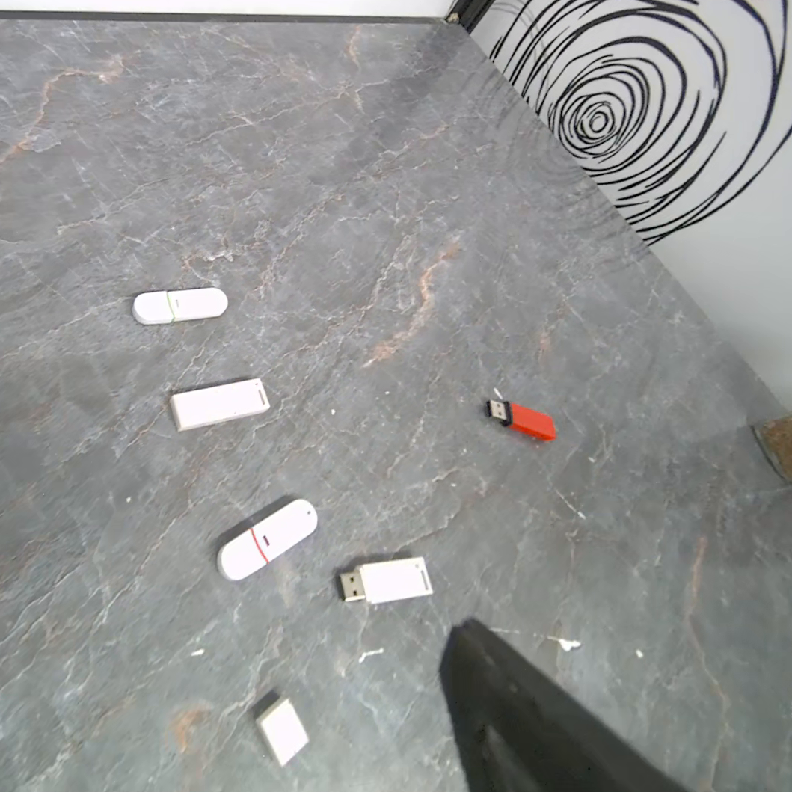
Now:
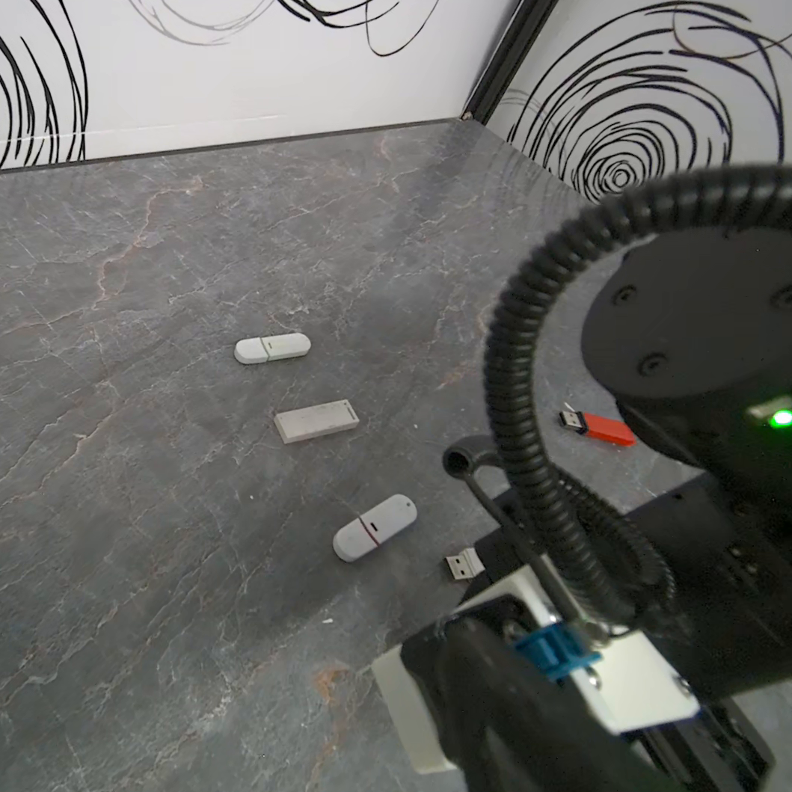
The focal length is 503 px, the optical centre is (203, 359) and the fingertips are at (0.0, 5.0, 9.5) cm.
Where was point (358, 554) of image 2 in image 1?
[243, 573]
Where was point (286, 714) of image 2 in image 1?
[133, 768]
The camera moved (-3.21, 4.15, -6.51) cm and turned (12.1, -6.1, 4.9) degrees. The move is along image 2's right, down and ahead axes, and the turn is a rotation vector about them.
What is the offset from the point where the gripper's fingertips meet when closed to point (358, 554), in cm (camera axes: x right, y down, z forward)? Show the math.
Same point in image 1: (243, 573)
Lens distortion: small
Without the rotation = (243, 573) rotated by (-12.1, 6.1, -4.9) degrees = (332, 711)
Disparity in y = 711 − 554 = 157 px
Pixels from centre = 711 − 359 = 352 px
Depth = (focal length × move down − pixels from centre × move ahead) ÷ disparity = (503 × 4.15 − 352 × (-6.51)) ÷ 157 = (2087.45 − (-2291.52)) ÷ 157 = 4378.97 ÷ 157 = 27.9 cm
Right of the camera ≈ 8.6 cm
Down from the camera ≈ 10.1 cm
Offset = (right, down, depth) − fingertips = (8.6, 10.1, 27.9) − (0.0, 5.0, 9.5) = (8.6, 5.1, 18.4) cm
Between the fingers? no
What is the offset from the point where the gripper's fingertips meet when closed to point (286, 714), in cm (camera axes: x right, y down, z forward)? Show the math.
Same point in image 1: (133, 768)
Lens distortion: small
Without the rotation = (133, 768) rotated by (-12.1, 6.1, -4.9) degrees = (225, 985)
Disparity in y = 985 − 714 = 271 px
Pixels from centre = 985 − 359 = 626 px
Depth = (focal length × move down − pixels from centre × move ahead) ÷ disparity = (503 × 4.15 − 626 × (-6.51)) ÷ 271 = (2087.45 − (-4075.26)) ÷ 271 = 6162.71 ÷ 271 = 22.7 cm
Right of the camera ≈ 3.8 cm
Down from the camera ≈ 15.0 cm
Offset = (right, down, depth) − fingertips = (3.8, 15.0, 22.7) − (0.0, 5.0, 9.5) = (3.8, 10.0, 13.2) cm
Between the fingers? no
